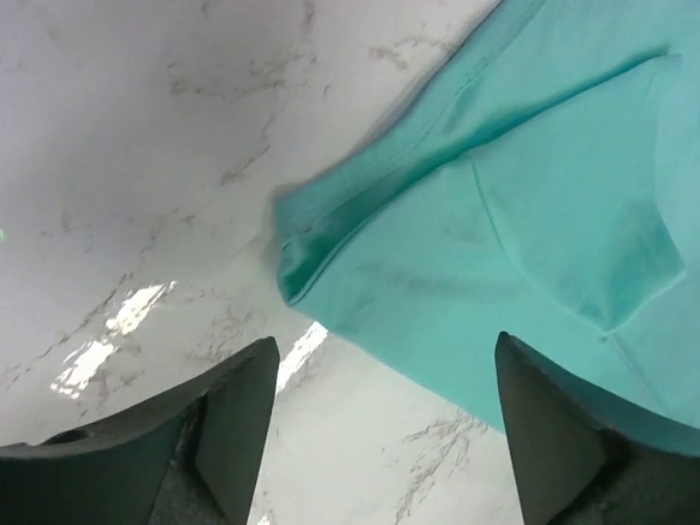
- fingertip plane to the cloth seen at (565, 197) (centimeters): 12
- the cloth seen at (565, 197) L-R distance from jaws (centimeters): right: 10
